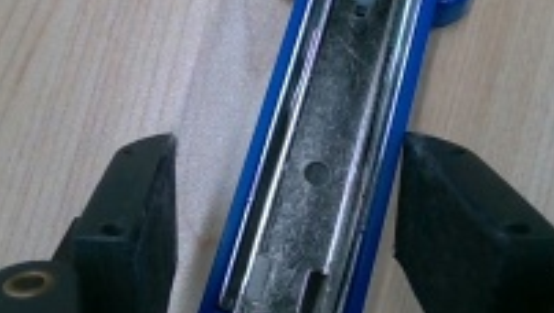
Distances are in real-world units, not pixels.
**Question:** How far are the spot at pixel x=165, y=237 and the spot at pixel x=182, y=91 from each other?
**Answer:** 5.9 cm

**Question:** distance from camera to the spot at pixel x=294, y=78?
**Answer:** 10.6 cm

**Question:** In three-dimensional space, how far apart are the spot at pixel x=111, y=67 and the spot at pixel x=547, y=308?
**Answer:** 10.8 cm

